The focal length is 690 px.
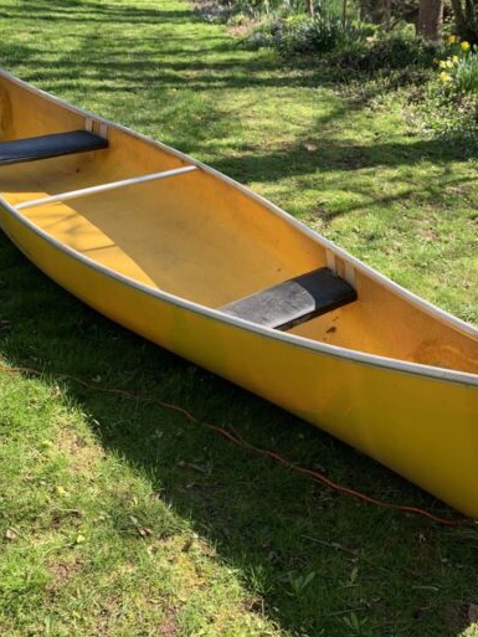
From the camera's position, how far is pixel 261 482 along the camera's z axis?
2734 mm

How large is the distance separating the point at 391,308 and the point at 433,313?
1.09ft

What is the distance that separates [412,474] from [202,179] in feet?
8.19

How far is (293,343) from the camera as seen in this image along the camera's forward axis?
2478 mm

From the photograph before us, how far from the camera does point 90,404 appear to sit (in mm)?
3096

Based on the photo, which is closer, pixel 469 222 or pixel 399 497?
pixel 399 497

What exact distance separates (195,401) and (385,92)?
5.70m

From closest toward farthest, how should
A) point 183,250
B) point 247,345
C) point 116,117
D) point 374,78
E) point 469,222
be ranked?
1. point 247,345
2. point 183,250
3. point 469,222
4. point 116,117
5. point 374,78

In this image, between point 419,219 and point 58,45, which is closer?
point 419,219

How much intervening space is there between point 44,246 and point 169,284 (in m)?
0.67

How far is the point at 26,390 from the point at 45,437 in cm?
32

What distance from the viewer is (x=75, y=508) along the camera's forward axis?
103 inches

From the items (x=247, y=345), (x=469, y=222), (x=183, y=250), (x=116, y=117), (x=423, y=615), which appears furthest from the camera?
(x=116, y=117)

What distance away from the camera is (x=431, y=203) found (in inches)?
203

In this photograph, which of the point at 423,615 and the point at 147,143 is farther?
the point at 147,143

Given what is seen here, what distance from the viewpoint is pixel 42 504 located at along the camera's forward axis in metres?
2.62

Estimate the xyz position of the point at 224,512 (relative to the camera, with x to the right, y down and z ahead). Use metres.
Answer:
(-0.05, 0.70, 2.61)

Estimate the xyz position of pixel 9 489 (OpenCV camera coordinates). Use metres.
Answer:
(-0.83, 0.62, 2.67)

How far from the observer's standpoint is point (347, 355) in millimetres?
2314

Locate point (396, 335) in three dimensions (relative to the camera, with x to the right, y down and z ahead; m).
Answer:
(0.65, 0.07, 2.84)

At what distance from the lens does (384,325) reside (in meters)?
2.91

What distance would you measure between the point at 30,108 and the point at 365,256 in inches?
122

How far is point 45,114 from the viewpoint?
554 cm
